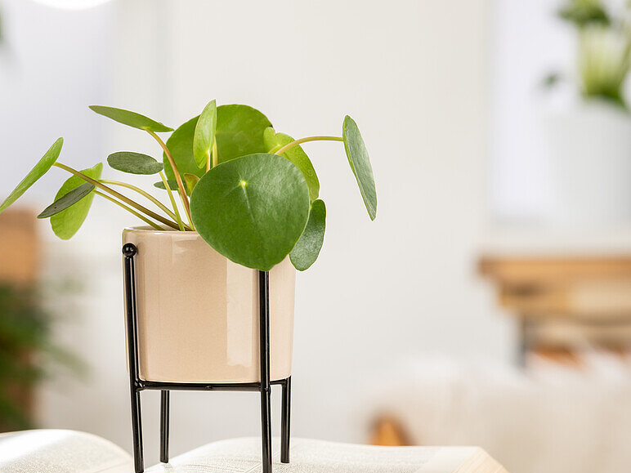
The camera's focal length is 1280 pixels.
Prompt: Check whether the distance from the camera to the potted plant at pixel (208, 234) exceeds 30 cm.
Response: yes

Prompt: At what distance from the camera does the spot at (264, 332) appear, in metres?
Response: roughly 0.604 m

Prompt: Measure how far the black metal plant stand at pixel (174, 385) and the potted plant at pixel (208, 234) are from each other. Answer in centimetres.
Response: roughly 8.6 cm

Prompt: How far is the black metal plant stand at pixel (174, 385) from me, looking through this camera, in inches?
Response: roughly 24.0 in

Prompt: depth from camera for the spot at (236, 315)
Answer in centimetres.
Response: roughly 60.3 cm

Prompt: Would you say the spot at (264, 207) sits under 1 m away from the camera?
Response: yes

